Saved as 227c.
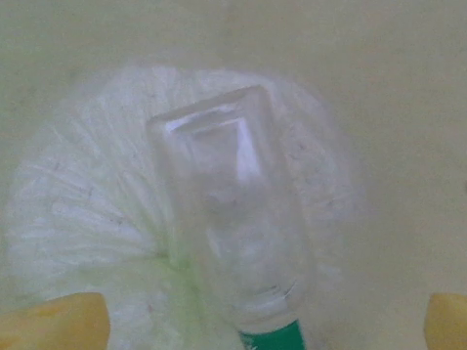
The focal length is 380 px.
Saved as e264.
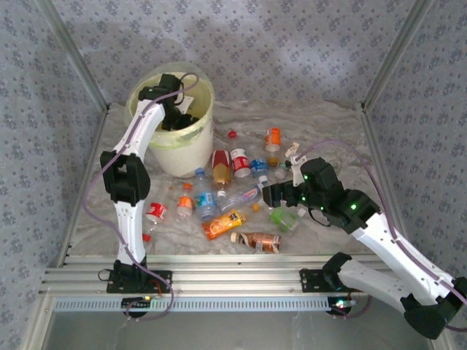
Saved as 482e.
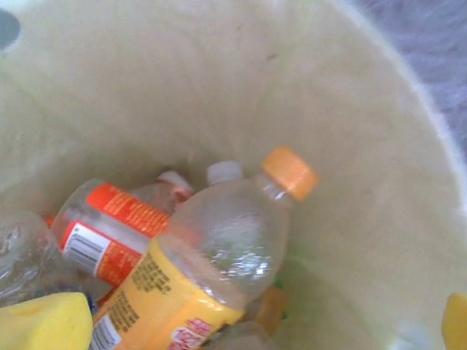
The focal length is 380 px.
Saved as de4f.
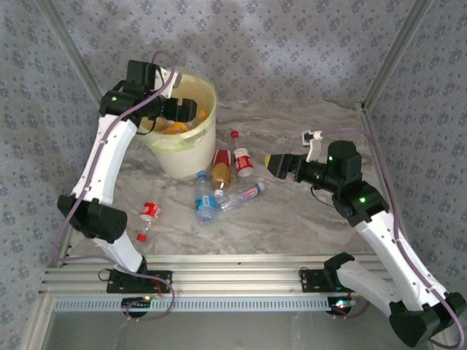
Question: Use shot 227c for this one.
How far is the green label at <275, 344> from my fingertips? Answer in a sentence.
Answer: The gap from the gripper tips to the green label at <275, 344> is around 4.6 inches.

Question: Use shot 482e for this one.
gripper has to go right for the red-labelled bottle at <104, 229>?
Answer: Nope.

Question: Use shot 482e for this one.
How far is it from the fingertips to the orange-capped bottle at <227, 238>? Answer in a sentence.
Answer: The gap between the jaw tips and the orange-capped bottle at <227, 238> is about 4.0 inches.

